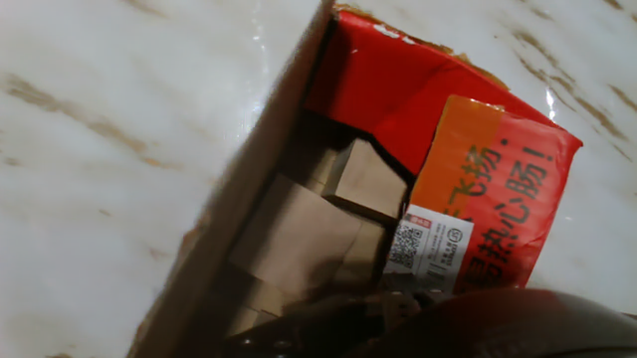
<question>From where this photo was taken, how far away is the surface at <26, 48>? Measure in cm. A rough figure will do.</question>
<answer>31 centimeters.</answer>
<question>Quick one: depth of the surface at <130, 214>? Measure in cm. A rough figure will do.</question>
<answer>31 centimeters.</answer>
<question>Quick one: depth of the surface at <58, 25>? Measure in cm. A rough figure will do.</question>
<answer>32 centimeters.</answer>
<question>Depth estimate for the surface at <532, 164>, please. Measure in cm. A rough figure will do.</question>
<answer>21 centimeters.</answer>
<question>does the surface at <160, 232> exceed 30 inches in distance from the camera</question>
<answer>Nope.</answer>
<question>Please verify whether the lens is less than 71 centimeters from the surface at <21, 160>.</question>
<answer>Yep.</answer>
